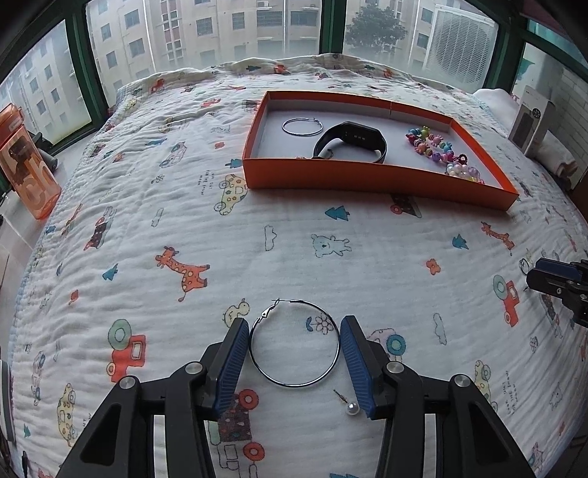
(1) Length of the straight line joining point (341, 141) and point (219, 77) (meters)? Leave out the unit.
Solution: 0.365
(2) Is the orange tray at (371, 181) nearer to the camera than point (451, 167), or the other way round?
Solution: orange tray at (371, 181)
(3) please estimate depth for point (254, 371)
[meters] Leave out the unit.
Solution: 0.111
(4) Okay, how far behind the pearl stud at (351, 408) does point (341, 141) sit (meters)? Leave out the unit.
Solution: 0.155
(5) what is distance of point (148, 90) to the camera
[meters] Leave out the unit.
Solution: 0.383
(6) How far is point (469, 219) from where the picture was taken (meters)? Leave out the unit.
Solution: 0.186
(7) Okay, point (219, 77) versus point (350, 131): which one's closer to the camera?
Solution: point (350, 131)
